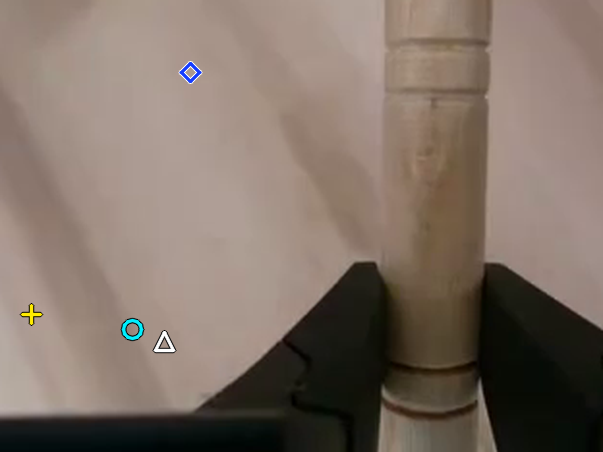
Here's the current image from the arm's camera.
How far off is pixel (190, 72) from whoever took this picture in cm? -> Pixel (190, 72) sits about 30.4 centimetres away.
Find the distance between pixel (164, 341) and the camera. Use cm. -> About 30.0 centimetres from the camera.
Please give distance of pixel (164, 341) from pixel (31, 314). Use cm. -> That's roughly 7.2 centimetres.
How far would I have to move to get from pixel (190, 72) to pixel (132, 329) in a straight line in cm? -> Around 12.4 centimetres, point to point.
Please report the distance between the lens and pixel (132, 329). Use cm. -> It's roughly 30.5 centimetres from the lens.
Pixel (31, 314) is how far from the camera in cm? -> Approximately 32.2 centimetres.
